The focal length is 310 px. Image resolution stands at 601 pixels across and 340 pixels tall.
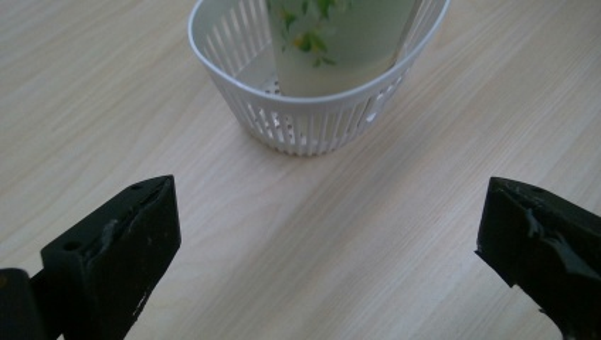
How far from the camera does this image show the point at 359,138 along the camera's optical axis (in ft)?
0.825

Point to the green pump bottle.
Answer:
(333, 43)

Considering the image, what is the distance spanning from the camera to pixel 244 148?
0.253 meters

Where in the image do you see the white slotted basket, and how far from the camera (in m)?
[312, 121], 0.178 m

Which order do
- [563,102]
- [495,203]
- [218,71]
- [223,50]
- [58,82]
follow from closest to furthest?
[495,203], [218,71], [223,50], [563,102], [58,82]

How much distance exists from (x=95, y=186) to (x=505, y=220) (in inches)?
10.90

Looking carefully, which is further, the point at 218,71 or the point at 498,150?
the point at 498,150

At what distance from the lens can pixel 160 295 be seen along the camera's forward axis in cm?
22.0

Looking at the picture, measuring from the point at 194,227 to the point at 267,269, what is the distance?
0.211 feet

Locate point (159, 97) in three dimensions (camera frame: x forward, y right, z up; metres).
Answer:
(0.271, -0.125, 0.065)

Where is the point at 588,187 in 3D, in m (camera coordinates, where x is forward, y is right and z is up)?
(0.233, 0.220, -0.013)

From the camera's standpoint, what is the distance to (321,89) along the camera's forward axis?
0.642ft

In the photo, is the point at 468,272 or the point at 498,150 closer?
the point at 468,272

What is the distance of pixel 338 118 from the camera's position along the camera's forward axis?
0.593ft

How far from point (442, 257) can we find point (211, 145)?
198 mm

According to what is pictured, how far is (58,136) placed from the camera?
10.35 inches

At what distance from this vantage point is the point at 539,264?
0.227 ft

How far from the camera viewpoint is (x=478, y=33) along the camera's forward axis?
0.910 feet

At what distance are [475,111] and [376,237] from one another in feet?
0.447
